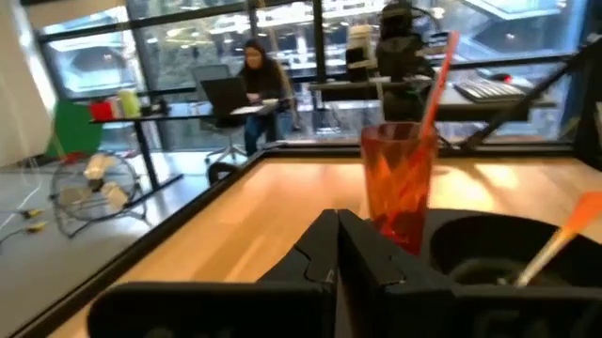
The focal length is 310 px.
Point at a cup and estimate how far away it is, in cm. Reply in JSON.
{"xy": [400, 183], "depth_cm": 34.5}
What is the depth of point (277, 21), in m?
3.17
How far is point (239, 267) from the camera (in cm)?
38.6
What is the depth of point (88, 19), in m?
3.48
